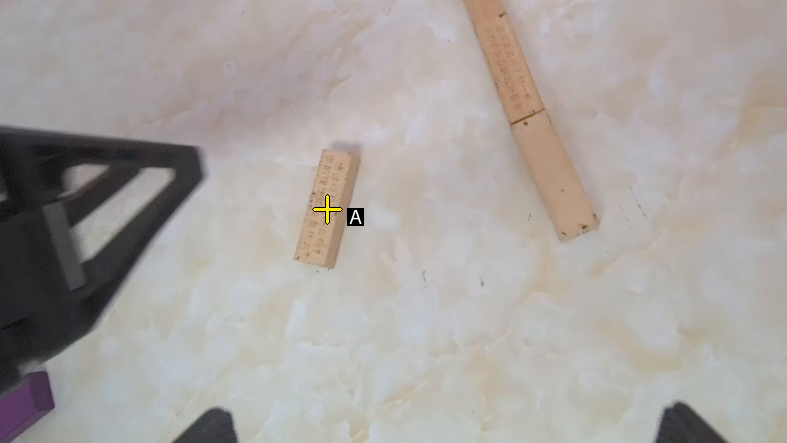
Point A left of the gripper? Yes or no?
yes
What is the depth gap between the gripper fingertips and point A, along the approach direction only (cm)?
around 21.7 centimeters
